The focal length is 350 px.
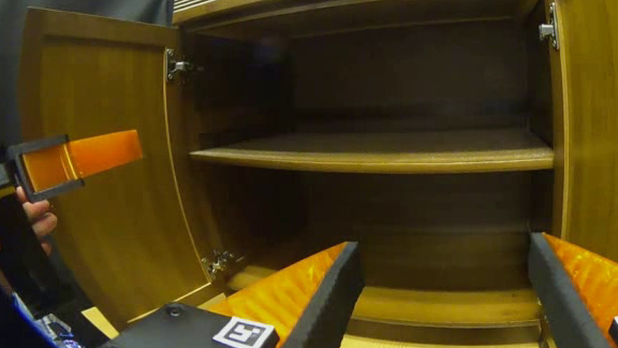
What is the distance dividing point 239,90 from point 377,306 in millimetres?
517

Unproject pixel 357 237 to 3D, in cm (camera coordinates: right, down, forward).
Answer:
(11.1, 18.1, 84.4)

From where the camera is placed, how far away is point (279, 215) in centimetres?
83.1

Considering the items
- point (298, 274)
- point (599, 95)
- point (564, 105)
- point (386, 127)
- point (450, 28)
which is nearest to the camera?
point (298, 274)

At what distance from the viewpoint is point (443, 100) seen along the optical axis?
688 mm

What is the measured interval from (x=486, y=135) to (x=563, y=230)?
0.266 metres

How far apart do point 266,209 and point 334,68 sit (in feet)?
1.348

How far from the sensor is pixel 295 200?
0.899 metres

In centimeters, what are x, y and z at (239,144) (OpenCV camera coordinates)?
(-13.2, -5.6, 64.0)

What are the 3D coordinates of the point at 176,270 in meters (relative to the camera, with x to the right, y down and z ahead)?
(-0.237, 0.190, 0.531)

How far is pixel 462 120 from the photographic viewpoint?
26.74 inches

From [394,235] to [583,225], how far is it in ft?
1.948

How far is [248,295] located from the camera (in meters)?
0.125

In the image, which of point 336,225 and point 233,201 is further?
point 336,225

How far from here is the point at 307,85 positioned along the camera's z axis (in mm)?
839

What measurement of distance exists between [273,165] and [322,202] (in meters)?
0.461

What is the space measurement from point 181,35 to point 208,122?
17.7 cm

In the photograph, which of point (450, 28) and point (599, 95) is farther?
point (450, 28)

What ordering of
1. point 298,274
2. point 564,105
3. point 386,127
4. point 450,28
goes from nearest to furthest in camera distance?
point 298,274 < point 564,105 < point 450,28 < point 386,127

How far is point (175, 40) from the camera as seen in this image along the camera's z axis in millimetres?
499

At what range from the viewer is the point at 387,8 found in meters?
0.382

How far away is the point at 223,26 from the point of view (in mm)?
473

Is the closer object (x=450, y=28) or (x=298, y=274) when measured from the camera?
(x=298, y=274)
